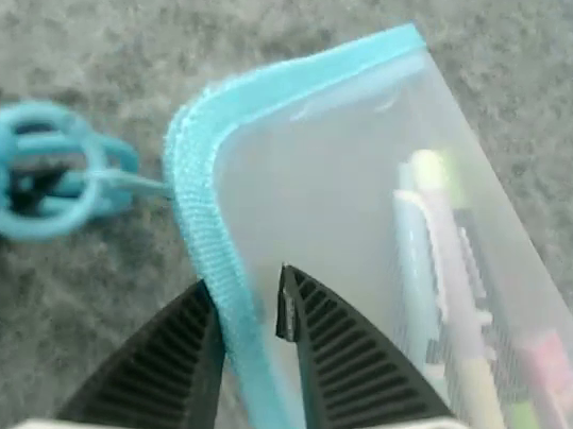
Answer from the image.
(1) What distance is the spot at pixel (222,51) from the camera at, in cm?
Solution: It's about 18.6cm away.
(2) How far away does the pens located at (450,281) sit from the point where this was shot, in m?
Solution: Looks like 0.191m.
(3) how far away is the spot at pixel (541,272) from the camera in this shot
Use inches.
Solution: I'd say 8.2in.
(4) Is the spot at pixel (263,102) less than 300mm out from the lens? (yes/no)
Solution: Yes.
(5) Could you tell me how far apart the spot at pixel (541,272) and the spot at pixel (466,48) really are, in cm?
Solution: About 10.5cm apart.
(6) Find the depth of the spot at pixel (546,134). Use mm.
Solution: Looks like 218mm.
